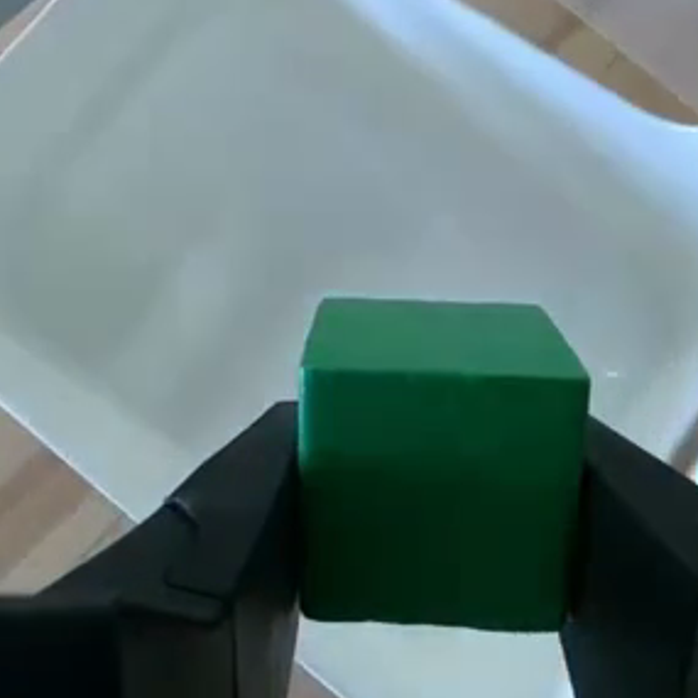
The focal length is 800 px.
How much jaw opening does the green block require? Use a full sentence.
The estimated width of the green block is 3.0 centimeters.

